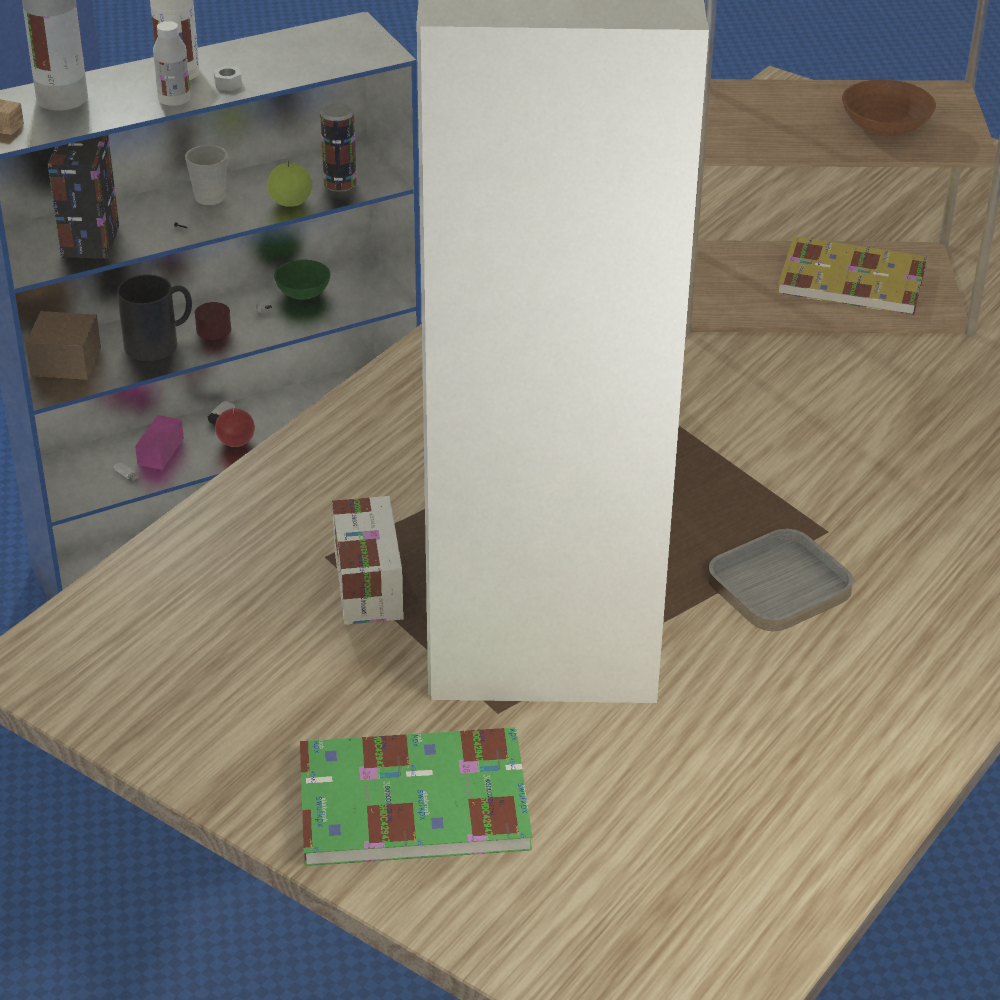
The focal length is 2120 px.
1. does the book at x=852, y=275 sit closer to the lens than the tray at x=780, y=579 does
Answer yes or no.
No.
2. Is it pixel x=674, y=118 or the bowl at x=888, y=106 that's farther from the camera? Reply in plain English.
Seen from the camera, of pixel x=674, y=118 and the bowl at x=888, y=106 the further one is the bowl at x=888, y=106.
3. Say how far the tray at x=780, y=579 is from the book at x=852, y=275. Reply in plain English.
From the tray at x=780, y=579 to the book at x=852, y=275 it is 0.6 m.
